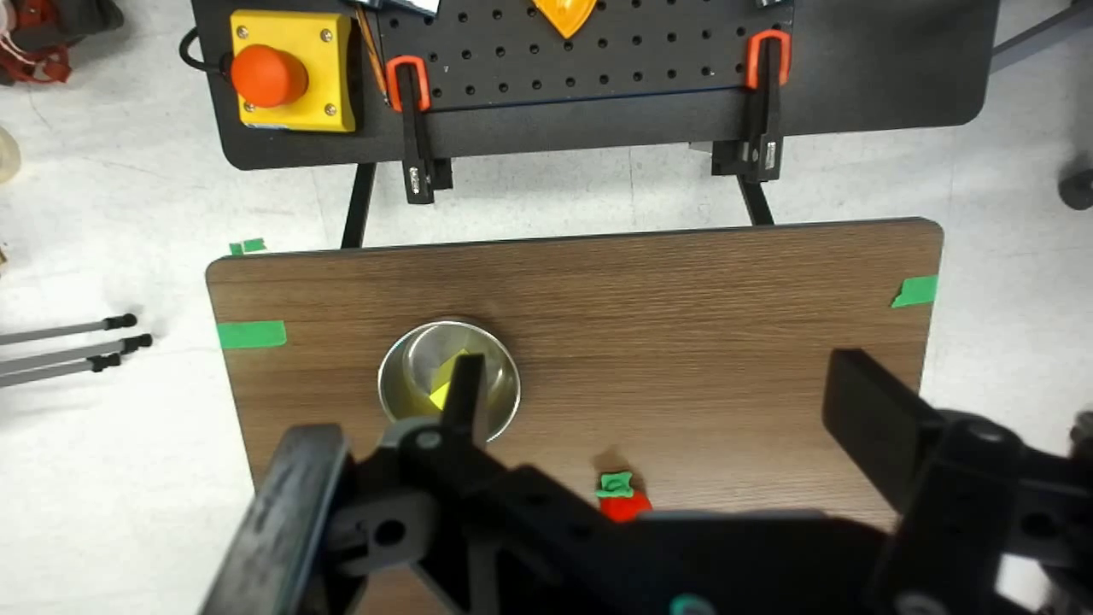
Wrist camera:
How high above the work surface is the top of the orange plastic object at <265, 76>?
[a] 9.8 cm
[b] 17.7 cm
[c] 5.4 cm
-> [a]
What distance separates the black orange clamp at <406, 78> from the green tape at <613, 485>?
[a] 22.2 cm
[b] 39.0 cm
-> [b]
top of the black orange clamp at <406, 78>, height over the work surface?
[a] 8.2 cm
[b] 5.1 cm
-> [b]
